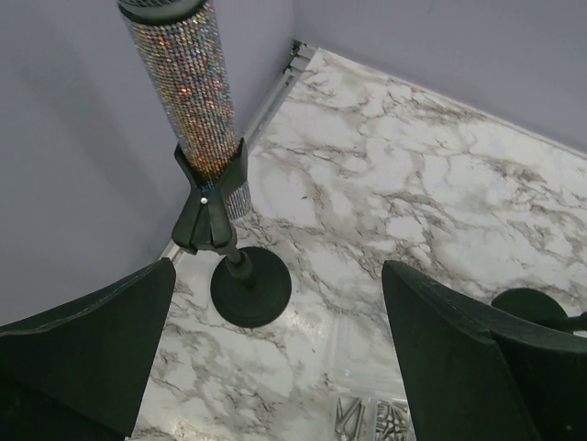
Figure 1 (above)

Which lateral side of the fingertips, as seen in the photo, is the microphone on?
left

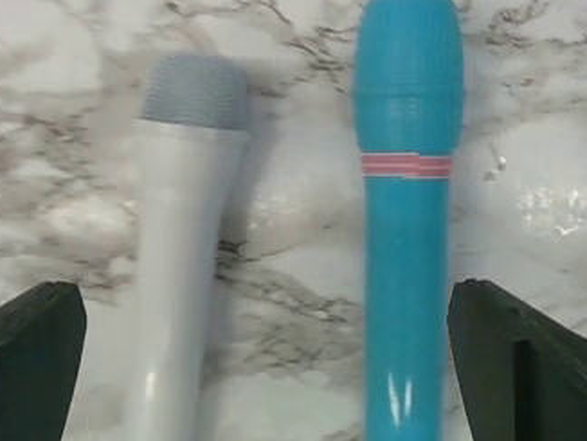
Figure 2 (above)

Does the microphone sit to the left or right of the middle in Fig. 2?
left

